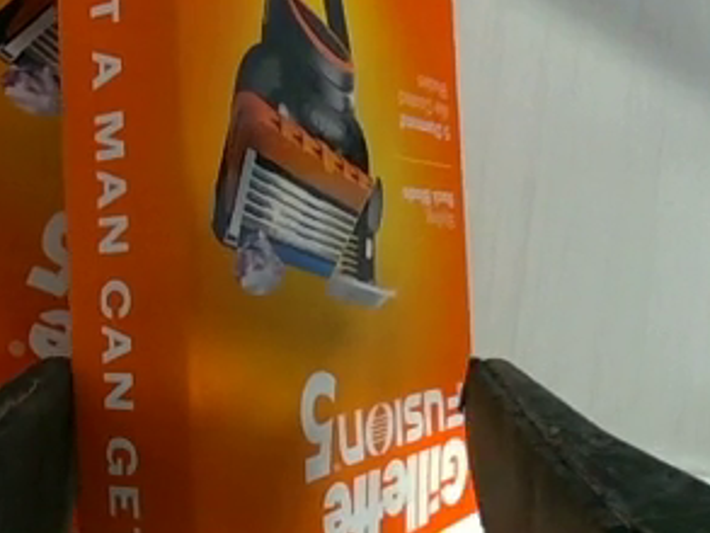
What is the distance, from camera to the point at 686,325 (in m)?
0.34

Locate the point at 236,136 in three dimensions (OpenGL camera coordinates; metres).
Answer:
(-0.019, 0.021, -0.150)

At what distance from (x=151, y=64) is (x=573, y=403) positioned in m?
0.08

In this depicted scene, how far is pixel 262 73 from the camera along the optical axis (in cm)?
15.6

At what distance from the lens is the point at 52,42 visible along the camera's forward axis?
0.581ft

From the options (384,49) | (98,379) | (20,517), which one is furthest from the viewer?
(384,49)

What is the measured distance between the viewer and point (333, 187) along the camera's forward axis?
0.17 metres

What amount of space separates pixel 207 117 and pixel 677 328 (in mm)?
241

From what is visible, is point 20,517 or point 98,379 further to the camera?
point 98,379

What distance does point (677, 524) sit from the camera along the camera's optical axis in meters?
0.09

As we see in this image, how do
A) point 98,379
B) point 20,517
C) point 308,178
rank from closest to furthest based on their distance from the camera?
point 20,517 < point 98,379 < point 308,178

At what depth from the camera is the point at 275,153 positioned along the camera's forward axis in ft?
0.52

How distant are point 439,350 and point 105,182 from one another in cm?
8.6

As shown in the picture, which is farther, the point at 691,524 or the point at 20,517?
the point at 20,517

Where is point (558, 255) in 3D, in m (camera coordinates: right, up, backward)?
(0.063, 0.003, -0.300)

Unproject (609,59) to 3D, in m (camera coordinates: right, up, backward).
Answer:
(0.085, 0.069, -0.321)

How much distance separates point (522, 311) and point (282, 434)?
146 millimetres

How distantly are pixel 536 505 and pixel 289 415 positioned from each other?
4.9 cm

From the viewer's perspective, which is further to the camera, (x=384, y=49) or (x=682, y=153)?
(x=682, y=153)

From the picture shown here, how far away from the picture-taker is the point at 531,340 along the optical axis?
0.29 metres

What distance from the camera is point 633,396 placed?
32.1 cm

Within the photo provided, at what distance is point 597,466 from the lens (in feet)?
0.37

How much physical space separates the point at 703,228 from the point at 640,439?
26.7 cm
